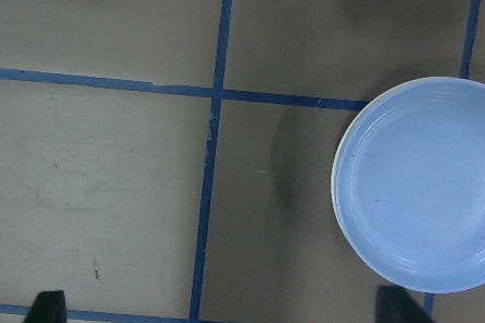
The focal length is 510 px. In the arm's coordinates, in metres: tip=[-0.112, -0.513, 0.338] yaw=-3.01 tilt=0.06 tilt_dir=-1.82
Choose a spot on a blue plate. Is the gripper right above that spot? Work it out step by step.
Blue plate: at (429, 173)
Spot straight below the gripper: (185, 156)
Error right in the image ≈ 0.242 m
Error up in the image ≈ -0.023 m
Image right, in the arm's axes = (cos(yaw), sin(yaw)) = (cos(-3.01), sin(-3.01)) = (-0.991, -0.131)
Image up, in the arm's axes = (-sin(yaw), cos(yaw)) = (0.131, -0.991)
Move = error right · image right + error up · image up = 0.242 · (-0.991, -0.131) + (-0.023) · (0.131, -0.991) = (-0.243, -0.009) m
Target = tip + move = (-0.112, -0.513) + (-0.243, -0.009) = (-0.355, -0.522) m
Length of the move = √((-0.243)² + (-0.009)²) = 0.243 m
Lined up (within 0.02 m)? 0.243 ≥ 0.02, so no
